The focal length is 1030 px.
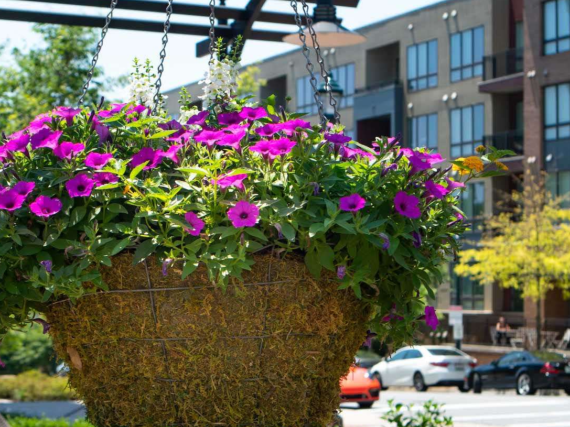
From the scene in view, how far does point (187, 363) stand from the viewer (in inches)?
101

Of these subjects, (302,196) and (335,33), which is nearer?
(302,196)

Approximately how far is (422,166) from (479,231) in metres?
44.1

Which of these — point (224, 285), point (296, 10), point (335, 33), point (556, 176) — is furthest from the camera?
point (556, 176)

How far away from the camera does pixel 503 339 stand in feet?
138

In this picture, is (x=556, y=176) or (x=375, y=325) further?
(x=556, y=176)

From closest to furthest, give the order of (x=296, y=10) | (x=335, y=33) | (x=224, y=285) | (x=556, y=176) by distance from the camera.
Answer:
(x=224, y=285), (x=296, y=10), (x=335, y=33), (x=556, y=176)

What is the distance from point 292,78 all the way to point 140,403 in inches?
2100

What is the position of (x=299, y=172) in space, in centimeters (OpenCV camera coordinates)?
(3, -10, 251)

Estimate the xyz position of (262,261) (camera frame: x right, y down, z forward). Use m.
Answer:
(-0.06, 0.12, 2.51)

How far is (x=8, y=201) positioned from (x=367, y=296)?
0.95 metres

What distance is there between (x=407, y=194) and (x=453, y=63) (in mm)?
44818

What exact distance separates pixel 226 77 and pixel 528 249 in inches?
1361

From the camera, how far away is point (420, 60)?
48.2m

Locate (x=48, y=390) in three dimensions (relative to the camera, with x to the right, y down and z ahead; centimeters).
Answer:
(-514, 385, 2208)

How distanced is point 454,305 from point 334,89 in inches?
1310

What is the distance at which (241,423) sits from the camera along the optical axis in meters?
2.62

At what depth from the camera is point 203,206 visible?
2.38m

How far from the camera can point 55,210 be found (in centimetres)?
243

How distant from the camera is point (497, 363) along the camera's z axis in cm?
3058

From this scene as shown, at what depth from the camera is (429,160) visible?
8.85 ft

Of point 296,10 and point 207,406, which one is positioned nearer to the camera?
point 207,406

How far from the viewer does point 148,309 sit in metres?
2.54
